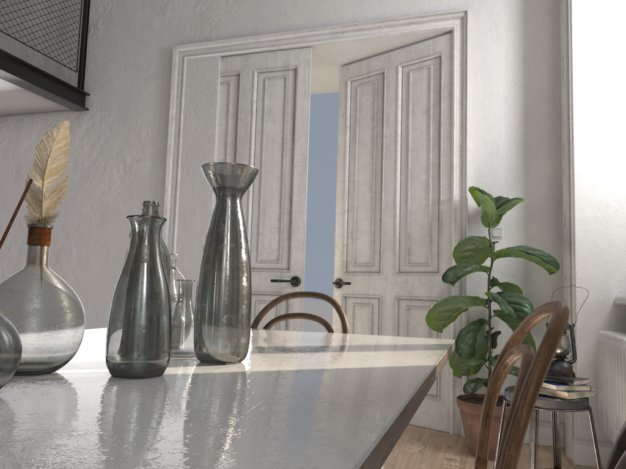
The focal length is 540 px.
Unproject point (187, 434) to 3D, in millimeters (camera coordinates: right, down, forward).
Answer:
(-122, 191, 530)

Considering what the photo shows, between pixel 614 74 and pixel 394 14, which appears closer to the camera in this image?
pixel 614 74

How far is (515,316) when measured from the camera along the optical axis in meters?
2.97

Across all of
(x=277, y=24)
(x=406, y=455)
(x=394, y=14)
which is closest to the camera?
(x=406, y=455)

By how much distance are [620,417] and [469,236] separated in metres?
1.36

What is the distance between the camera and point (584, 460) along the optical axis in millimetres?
3021

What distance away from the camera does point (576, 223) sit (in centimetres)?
317

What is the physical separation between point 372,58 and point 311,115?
40.3 metres

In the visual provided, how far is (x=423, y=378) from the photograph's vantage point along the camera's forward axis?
93 cm

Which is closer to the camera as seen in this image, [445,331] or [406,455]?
[406,455]

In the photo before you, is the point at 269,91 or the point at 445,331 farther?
the point at 269,91

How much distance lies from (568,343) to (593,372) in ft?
3.26

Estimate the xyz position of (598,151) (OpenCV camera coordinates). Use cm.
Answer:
(167, -52, 317)

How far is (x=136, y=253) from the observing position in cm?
86

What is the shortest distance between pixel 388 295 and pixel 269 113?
170 centimetres

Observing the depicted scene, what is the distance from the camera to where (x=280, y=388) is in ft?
2.61

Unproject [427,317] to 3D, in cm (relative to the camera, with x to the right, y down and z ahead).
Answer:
(74, 51, 350)

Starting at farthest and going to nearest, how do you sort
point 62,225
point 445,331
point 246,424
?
point 62,225 → point 445,331 → point 246,424

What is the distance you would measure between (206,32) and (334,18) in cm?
110

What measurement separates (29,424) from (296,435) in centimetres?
27

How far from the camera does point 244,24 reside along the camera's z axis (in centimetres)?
441

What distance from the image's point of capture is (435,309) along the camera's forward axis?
348 centimetres

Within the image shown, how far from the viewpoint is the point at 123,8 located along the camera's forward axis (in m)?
4.80
